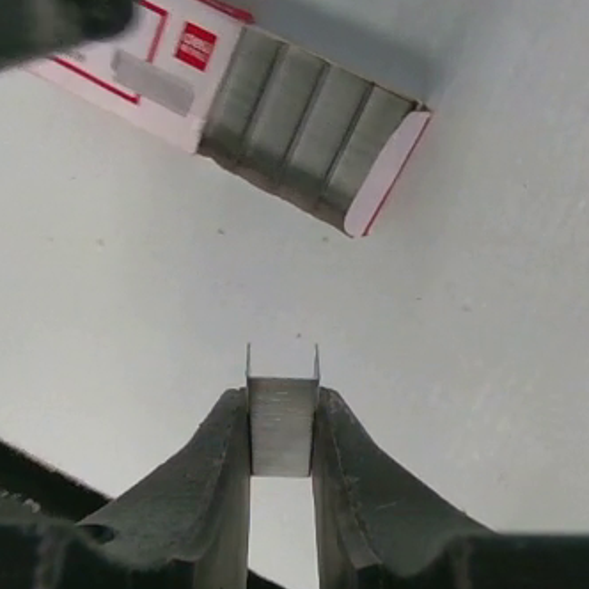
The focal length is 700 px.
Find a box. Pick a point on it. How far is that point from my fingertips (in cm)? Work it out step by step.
Where the fingertips would meet: pixel (282, 404), depth ≈ 14.9 cm
Box: pixel (222, 89), depth ≈ 19.0 cm
Ahead = object depth - fingertip depth = 19.0 - 14.9 = 4.1 cm
Right of the fingertips ≈ -1.7 cm
Down from the fingertips ≈ -8.2 cm
Total distance = √(ahead² + right² + down²) = √(4.1² + (-1.7)² + (-8.2)²) = 9.3 cm
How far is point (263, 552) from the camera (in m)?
0.260
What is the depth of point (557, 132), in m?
0.176
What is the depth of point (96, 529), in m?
0.074
